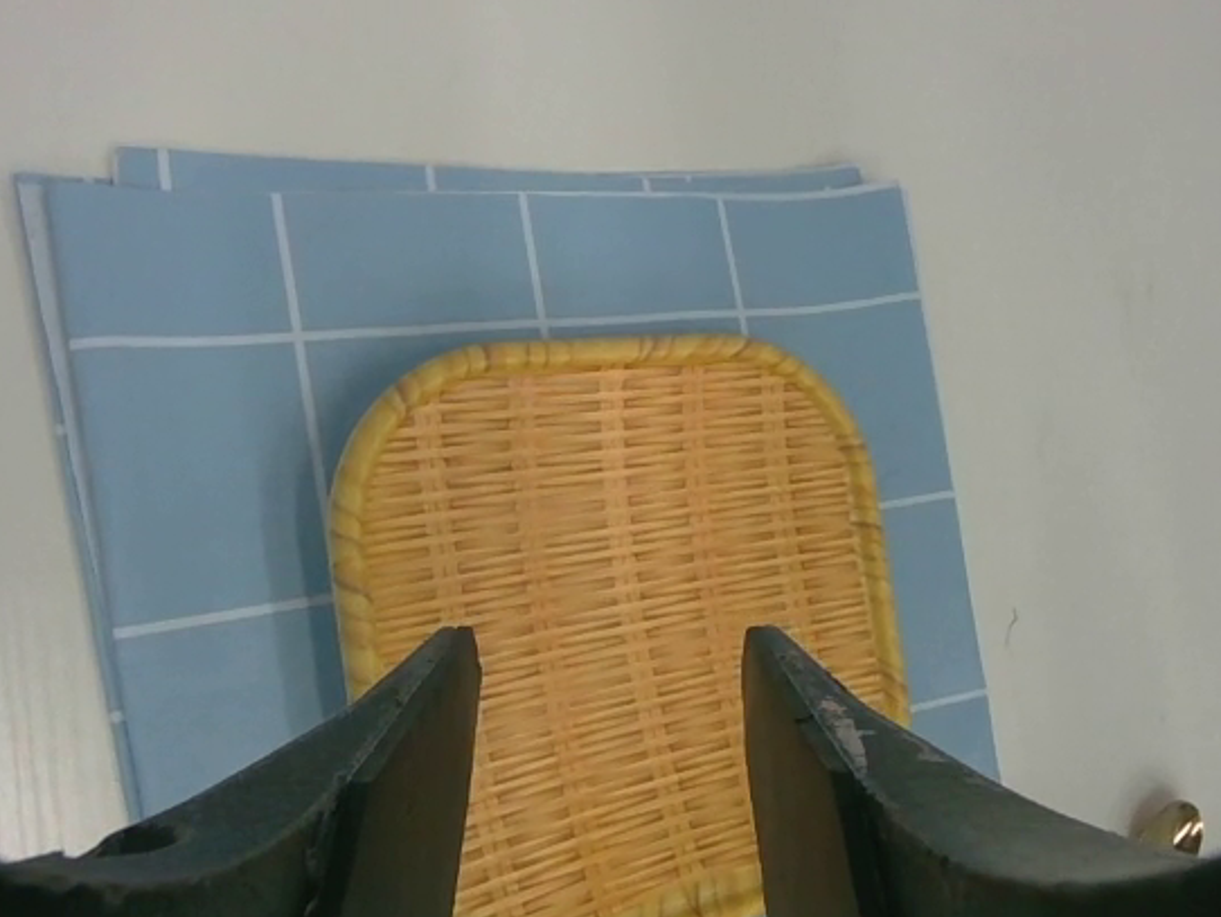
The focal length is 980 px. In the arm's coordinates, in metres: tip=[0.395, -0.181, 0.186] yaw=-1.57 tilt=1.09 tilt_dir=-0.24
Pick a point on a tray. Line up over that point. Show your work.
Tray: pixel (620, 501)
Where the gripper would land: (383, 664)
Offset right in the image ≈ 0.076 m
Offset up in the image ≈ 0.056 m
Image right, in the arm's axes = (cos(yaw), sin(yaw)) = (cos(-1.57), sin(-1.57)) = (0.001, -1.000)
Image up, in the arm's axes = (-sin(yaw), cos(yaw)) = (1.000, 0.001)
Move = offset right × image right + offset up × image up = 0.076 × (0.001, -1.000) + 0.056 × (1.000, 0.001) = (0.056, -0.076) m
New position = tip + move = (0.395, -0.181) + (0.056, -0.076) = (0.451, -0.257) m
Length of the move = √(0.056² + (-0.076)²) = 0.094 m
Lined up to begin with (within 0.02 m)? 0.094 ≥ 0.02, so no
